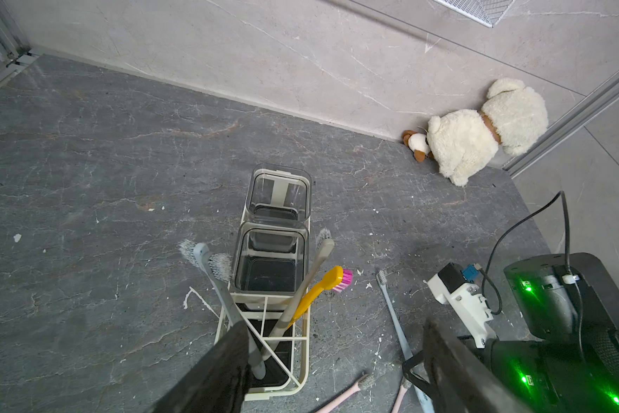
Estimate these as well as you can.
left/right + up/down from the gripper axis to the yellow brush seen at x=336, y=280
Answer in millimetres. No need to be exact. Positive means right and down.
(-1, 41)
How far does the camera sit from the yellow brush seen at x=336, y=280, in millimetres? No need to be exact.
177
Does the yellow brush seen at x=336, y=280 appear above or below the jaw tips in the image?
above
